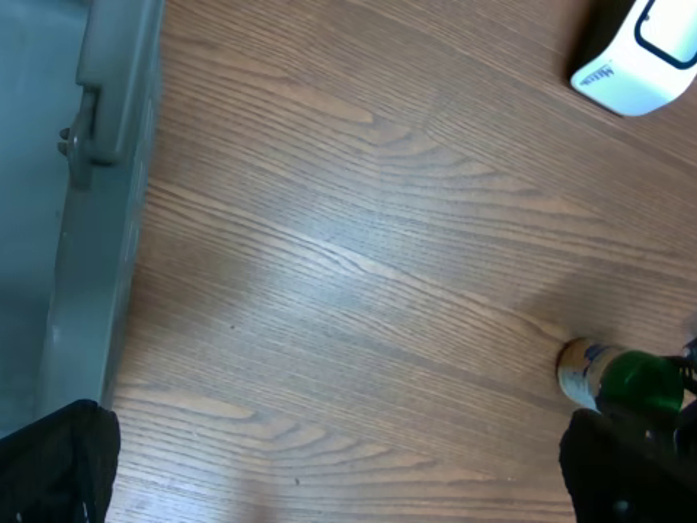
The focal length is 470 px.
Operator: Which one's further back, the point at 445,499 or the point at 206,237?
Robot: point at 445,499
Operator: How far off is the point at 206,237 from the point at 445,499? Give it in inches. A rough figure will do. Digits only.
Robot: 13
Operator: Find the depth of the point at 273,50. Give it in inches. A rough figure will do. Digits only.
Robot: 16
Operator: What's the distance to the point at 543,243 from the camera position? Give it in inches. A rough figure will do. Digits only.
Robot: 19
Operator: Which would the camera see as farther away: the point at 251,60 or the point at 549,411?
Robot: point at 549,411
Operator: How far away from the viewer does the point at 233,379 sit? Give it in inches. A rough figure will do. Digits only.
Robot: 16
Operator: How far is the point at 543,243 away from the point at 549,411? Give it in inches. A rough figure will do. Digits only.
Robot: 7
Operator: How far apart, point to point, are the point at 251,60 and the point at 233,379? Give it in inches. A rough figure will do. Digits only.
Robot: 11
